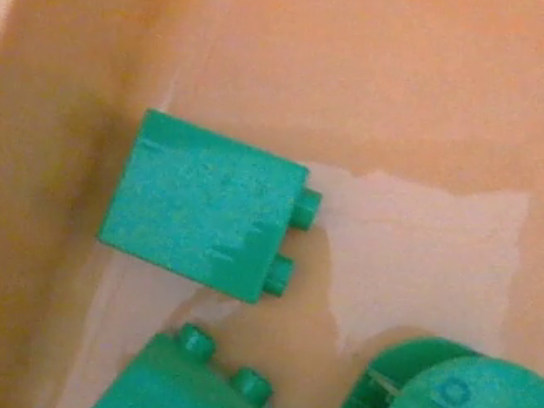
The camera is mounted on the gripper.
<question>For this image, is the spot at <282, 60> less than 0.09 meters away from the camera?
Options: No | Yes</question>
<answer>No</answer>
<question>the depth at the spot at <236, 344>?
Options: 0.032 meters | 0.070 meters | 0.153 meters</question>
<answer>0.153 meters</answer>
